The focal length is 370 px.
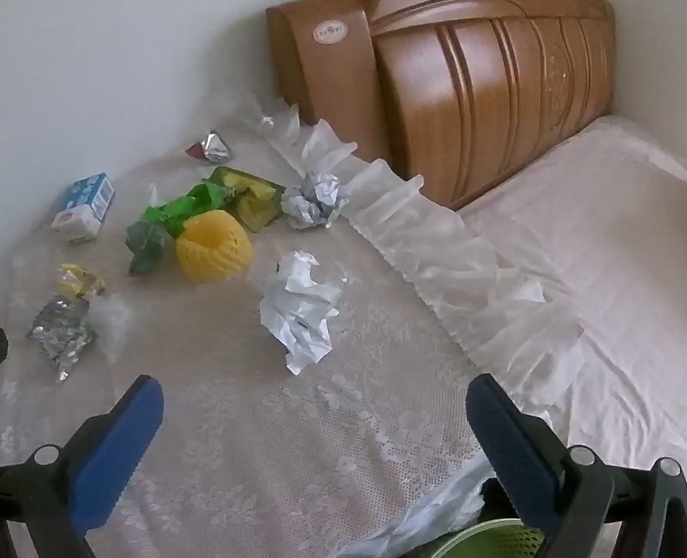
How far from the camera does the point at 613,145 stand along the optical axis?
99.4 centimetres

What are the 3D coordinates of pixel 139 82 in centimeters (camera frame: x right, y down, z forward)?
(-29.4, -29.1, 42.0)

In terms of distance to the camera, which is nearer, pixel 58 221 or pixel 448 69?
pixel 58 221

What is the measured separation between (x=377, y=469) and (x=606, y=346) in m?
0.620

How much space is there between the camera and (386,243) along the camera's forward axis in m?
0.360

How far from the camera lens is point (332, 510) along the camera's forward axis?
219mm

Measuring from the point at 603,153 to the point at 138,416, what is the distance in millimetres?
1375

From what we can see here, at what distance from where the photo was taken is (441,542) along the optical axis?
1.639 feet

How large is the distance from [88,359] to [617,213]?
3.863ft

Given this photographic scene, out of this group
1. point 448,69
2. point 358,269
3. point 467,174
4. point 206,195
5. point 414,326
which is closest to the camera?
point 414,326

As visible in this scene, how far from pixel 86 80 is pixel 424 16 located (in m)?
0.556

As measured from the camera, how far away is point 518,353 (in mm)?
272

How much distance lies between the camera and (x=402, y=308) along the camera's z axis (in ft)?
1.033

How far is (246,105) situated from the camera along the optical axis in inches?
21.56

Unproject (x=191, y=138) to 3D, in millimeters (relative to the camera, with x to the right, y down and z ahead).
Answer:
(-245, -231, 530)

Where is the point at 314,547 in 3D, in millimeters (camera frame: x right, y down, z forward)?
(-16, 185, 202)

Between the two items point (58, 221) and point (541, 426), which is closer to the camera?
point (541, 426)

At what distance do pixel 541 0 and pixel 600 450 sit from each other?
102.0 centimetres

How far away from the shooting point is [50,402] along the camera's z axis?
270 mm

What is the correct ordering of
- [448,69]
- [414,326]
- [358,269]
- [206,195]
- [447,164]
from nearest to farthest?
[414,326], [358,269], [206,195], [448,69], [447,164]

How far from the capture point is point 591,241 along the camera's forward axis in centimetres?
74.9

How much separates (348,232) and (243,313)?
13.6cm

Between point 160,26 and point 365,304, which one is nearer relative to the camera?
point 365,304
